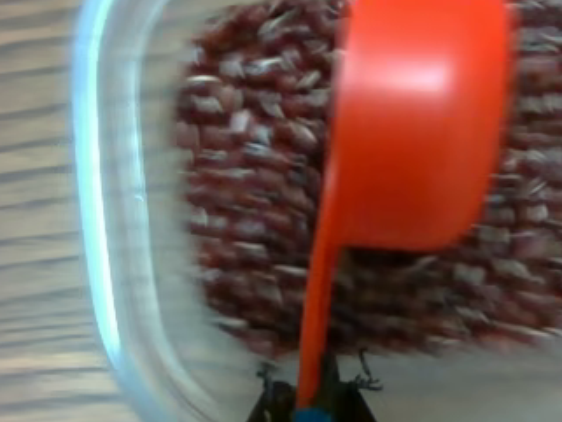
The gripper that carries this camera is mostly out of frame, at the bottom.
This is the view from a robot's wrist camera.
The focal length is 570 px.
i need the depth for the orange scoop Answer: The depth is 10.4 cm.
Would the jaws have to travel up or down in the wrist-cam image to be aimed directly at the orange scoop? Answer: Move up in the image.
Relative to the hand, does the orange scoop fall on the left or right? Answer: Right, judging by the image.
